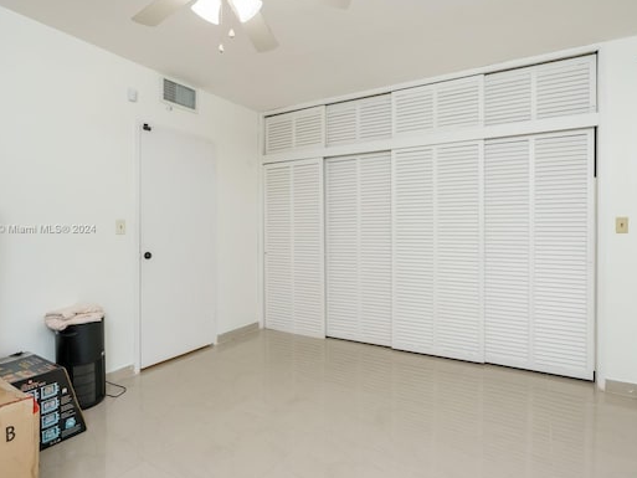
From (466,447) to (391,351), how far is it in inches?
61.8

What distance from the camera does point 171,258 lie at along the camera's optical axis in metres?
3.46

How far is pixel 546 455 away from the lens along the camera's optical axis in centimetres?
196

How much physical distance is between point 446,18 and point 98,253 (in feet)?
10.0

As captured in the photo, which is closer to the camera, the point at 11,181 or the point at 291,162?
the point at 11,181

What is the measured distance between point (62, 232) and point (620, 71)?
422cm

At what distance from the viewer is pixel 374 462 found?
194cm

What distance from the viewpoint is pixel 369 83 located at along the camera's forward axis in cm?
349

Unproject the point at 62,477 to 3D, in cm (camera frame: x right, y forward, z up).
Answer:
(-125, 189, -117)

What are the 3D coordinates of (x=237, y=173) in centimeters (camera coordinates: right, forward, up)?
(-90, 416, 75)

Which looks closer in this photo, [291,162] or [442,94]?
[442,94]

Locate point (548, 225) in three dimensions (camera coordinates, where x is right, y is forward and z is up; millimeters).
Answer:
(1882, 2912, 114)

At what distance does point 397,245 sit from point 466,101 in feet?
4.74

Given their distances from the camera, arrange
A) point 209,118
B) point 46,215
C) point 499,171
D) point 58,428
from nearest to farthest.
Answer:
1. point 58,428
2. point 46,215
3. point 499,171
4. point 209,118

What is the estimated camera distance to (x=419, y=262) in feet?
11.4

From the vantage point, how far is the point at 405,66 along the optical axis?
3.09 metres

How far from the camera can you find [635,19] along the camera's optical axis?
90.8 inches

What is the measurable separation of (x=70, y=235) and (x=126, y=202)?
1.59 feet

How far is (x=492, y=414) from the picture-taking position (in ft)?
7.85

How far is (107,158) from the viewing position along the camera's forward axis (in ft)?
9.67

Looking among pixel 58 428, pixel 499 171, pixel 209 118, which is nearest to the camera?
pixel 58 428

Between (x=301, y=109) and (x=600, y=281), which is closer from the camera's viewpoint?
(x=600, y=281)

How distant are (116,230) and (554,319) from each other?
11.9 feet
